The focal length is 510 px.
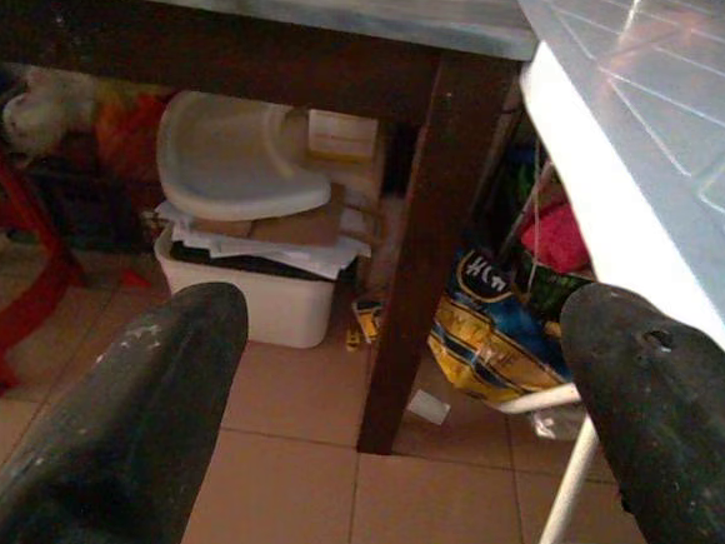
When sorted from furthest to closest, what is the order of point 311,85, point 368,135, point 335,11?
point 368,135 > point 311,85 > point 335,11

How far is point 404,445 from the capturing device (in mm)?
902

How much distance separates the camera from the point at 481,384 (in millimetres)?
811

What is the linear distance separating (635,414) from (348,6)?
1.238ft

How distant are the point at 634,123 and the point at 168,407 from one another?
289mm

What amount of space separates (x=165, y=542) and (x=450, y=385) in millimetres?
980

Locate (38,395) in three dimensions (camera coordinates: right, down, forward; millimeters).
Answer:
(-566, 217, 895)

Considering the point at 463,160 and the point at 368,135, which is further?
the point at 368,135

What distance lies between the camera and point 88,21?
41.5 cm

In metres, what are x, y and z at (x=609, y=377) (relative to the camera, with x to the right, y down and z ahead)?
(0.040, 0.017, 0.081)

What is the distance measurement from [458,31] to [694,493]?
382mm

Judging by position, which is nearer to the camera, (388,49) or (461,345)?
(388,49)

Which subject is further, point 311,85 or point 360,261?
point 360,261

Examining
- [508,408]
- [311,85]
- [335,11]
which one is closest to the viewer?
[335,11]

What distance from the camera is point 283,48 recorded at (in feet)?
1.366

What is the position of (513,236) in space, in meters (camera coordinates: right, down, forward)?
(0.286, -0.066, 0.959)

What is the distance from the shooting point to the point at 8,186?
33.01 inches

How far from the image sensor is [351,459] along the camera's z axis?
0.872 metres

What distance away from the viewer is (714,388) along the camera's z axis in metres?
0.063

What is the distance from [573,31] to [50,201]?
1.017 metres

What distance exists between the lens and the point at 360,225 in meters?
0.904

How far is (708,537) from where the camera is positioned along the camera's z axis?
0.059 meters

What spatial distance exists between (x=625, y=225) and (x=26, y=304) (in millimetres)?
962
